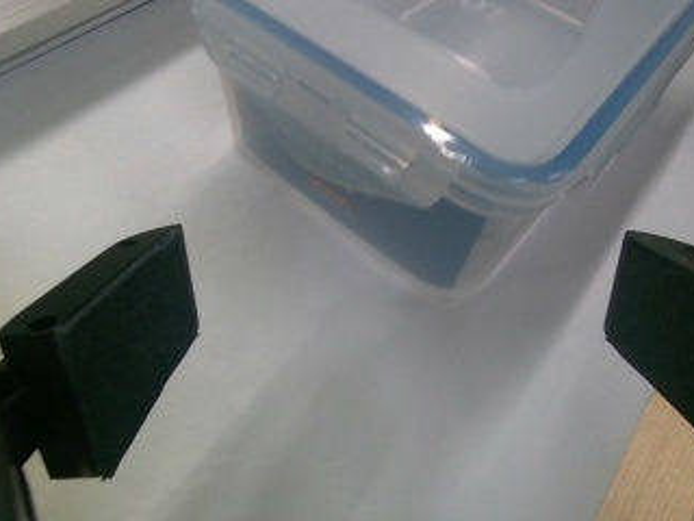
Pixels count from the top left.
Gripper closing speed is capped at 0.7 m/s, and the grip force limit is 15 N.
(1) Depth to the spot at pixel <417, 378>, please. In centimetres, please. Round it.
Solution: 14 centimetres
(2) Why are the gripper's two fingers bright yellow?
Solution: They aren't yellow; both of the gripper's fingers are black.
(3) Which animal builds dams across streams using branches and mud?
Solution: The beaver
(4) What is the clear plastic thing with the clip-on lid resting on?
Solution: The clear plastic container is resting on a white, paper-like surface.
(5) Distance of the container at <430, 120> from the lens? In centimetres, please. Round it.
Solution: 11 centimetres
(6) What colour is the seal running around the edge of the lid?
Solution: Blue
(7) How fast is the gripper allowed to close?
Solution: The gripper may close at up to 0.7 m/s.
